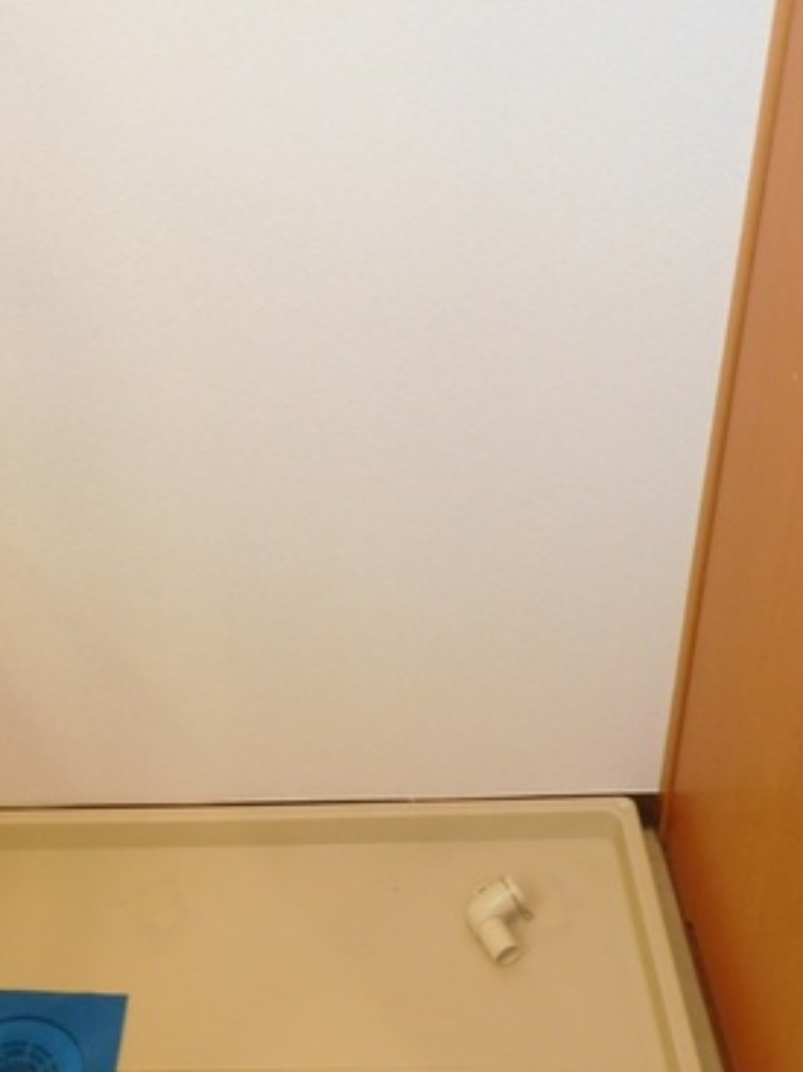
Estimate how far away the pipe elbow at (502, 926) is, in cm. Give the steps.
Opposite edges: (500, 878), (499, 965)
Real span ≈ 9.6 cm
Apparent span = sqrt((500 - 499)^2 + (965 - 878)^2) = 87 px
Focal length ≈ 1350 px
Depth = focal length * real span / apparent span = 1350 * 9.6 / 87 = 149.0 cm
